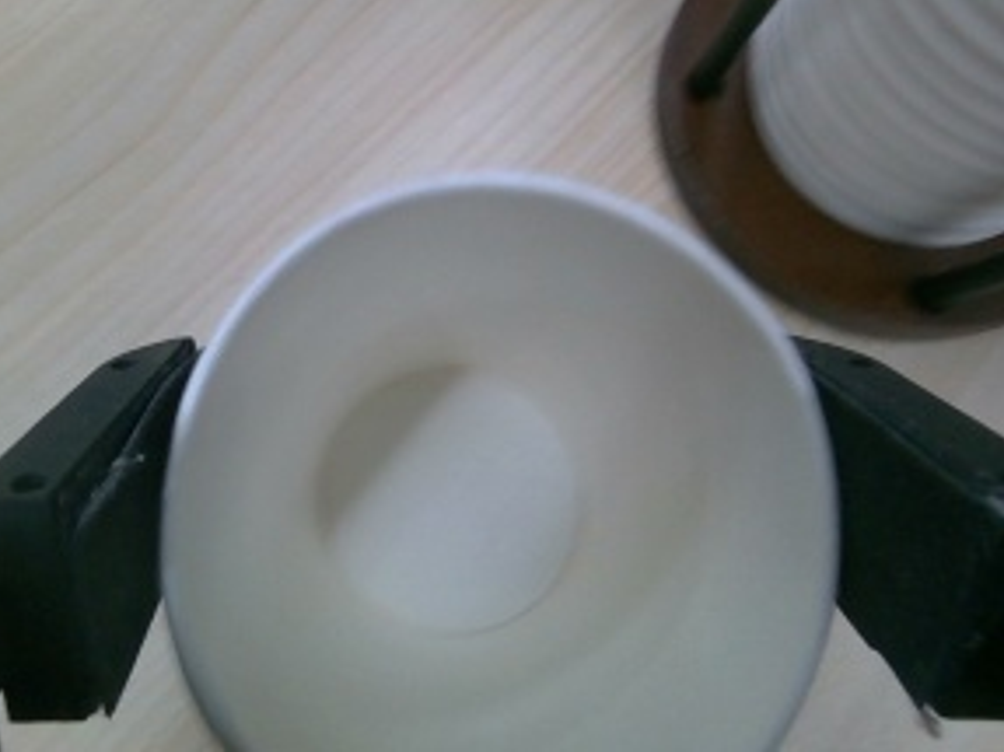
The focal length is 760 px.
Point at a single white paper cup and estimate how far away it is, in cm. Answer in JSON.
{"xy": [498, 491], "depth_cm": 15.0}
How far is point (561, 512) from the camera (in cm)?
14.7
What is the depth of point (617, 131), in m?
0.176
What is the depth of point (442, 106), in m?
0.176
